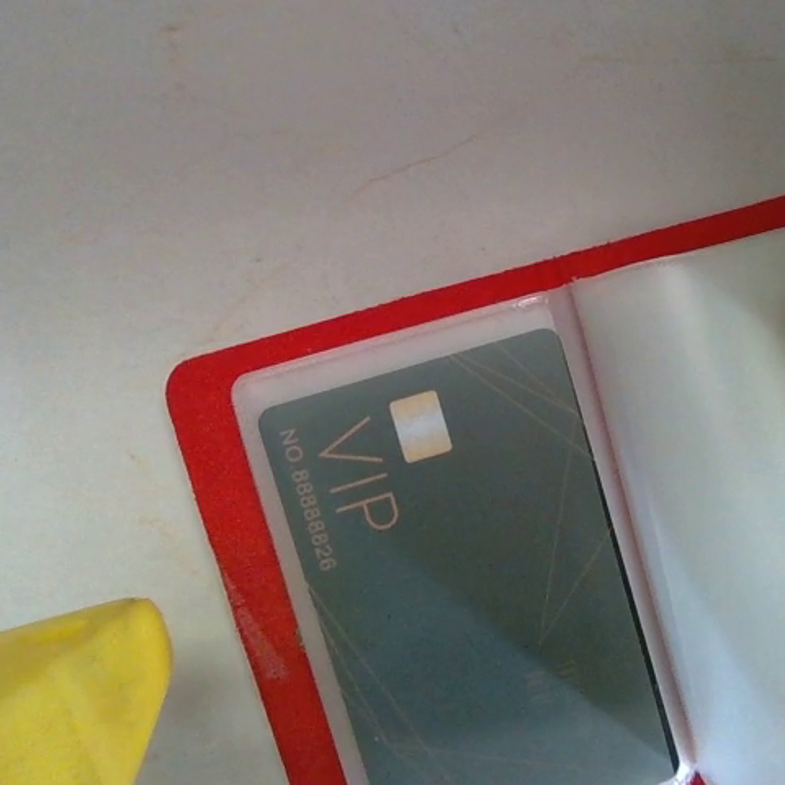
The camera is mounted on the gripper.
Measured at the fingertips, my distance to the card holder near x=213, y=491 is 5.8 cm.
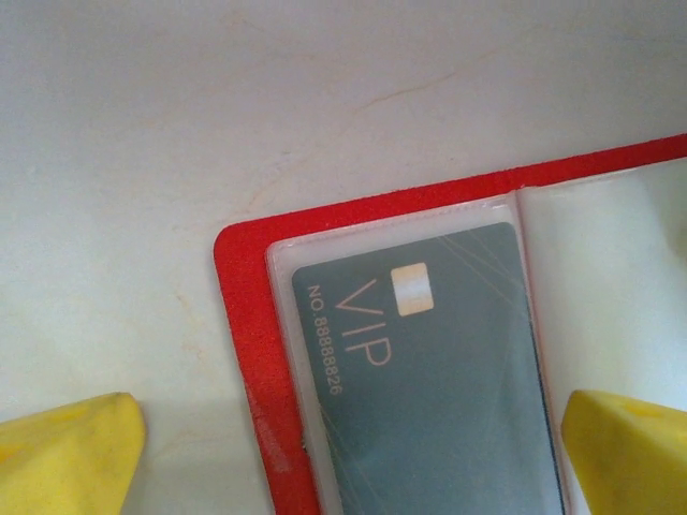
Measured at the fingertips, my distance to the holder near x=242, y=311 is 3.4 cm.
